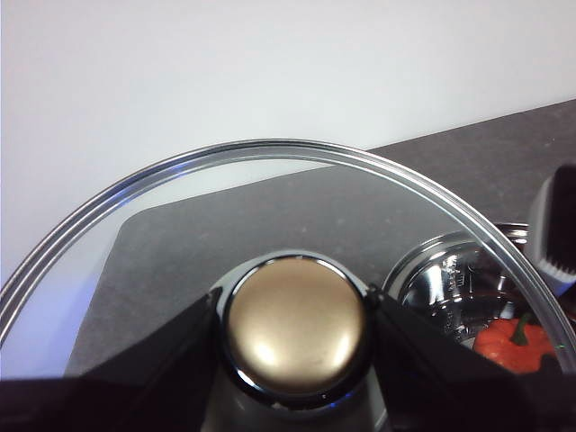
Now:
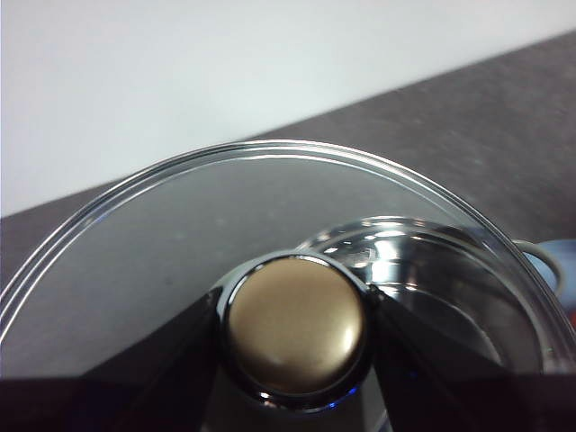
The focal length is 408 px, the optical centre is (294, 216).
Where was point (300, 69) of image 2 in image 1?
[428, 88]
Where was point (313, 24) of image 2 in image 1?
[447, 46]
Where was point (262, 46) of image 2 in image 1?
[395, 65]
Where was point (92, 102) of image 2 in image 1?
[243, 108]
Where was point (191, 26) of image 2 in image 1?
[334, 46]
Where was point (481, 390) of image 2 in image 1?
on the gripper
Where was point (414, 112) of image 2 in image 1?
[543, 135]
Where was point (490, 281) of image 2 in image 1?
out of view
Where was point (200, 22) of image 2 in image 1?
[343, 43]
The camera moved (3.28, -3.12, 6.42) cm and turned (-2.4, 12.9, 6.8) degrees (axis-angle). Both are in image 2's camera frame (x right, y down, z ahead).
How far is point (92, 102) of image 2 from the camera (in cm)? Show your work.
Match in image 1: (243, 108)
Lens distortion: small
With the camera's turn undone = (243, 108) rotated by (2.4, -12.9, -6.8) degrees = (129, 95)
Disparity in x = 129 - 92 = 37 px
Pixels from centre = 129 - 294 = -165 px
Depth = (focal length · move right - pixels from centre · move ahead) / disparity = (408 · 3.28 - (-165) · 6.42) / 37 = (1338.24 - (-1059.3)) / 37 = 2397.54 / 37 = 64.8 cm
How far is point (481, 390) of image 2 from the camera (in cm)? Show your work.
Match in image 1: it moves with the camera, so can't triangulate
Estimated depth ≈ 6.7 cm
